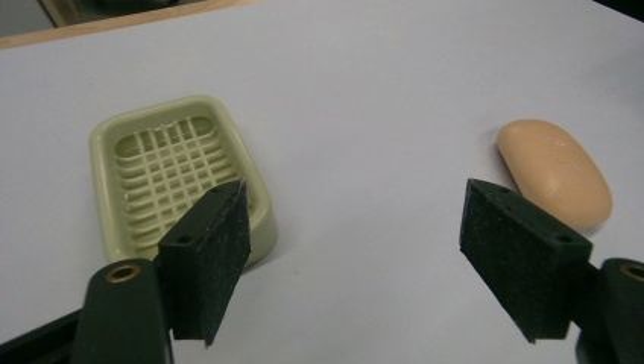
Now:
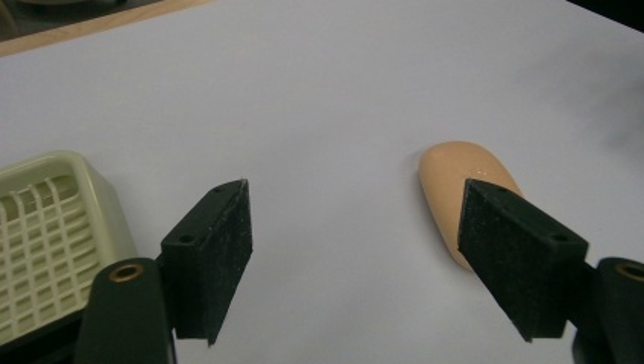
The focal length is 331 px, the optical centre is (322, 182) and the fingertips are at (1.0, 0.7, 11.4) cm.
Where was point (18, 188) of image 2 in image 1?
[166, 123]
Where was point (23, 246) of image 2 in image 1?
[174, 167]
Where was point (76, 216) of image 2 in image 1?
[213, 148]
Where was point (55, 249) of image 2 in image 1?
[200, 171]
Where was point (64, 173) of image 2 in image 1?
[202, 114]
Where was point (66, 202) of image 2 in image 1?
[202, 137]
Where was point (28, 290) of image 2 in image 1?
[184, 199]
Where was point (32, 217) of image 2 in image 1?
[177, 146]
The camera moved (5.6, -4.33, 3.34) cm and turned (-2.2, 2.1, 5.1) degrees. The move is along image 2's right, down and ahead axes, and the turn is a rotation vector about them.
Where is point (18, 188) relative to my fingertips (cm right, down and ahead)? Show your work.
In image 1: (166, 123)
Lens distortion: small
Corrected for the turn = (166, 123) rotated by (2.2, -2.1, -5.1) degrees = (144, 124)
Parallax in x = 144 − 18 = 126 px
Pixels from centre = 144 − 322 = -178 px
Depth = (focal length × move right − pixels from centre × move ahead) ÷ parallax = (331 × 5.6 − (-178) × 3.34) ÷ 126 = (1853.6 − (-594.52)) ÷ 126 = 2448.12 ÷ 126 = 19.4 cm
Right of the camera ≈ -18.0 cm
Down from the camera ≈ 0.4 cm
Offset = (right, down, depth) − fingertips = (-18.0, 0.4, 19.4) − (1.0, 0.7, 11.4) = (-19.0, -0.3, 8.0) cm
Between the fingers? no
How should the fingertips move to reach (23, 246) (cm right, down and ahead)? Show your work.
In image 1: (174, 167)
Lens distortion: small
Corrected for the turn = (174, 167) rotated by (2.2, -2.1, -5.1) degrees = (158, 168)
Parallax in x = 158 − 23 = 135 px
Pixels from centre = 158 − 322 = -164 px
Depth = (focal length × move right − pixels from centre × move ahead) ÷ parallax = (331 × 5.6 − (-164) × 3.34) ÷ 135 = (1853.6 − (-547.76)) ÷ 135 = 2401.36 ÷ 135 = 17.8 cm
Right of the camera = (x − centre x) × depth ÷ focal length = (23 − 322) × 17.8 ÷ 331 = -16.1 cm
Down from the camera = (y − centre y) × depth ÷ focal length = (246 − 182) × 17.8 ÷ 331 = 3.4 cm
Offset = (right, down, depth) − fingertips = (-16.1, 3.4, 17.8) − (1.0, 0.7, 11.4) = (-17.1, 2.7, 6.4) cm
Between the fingers? no
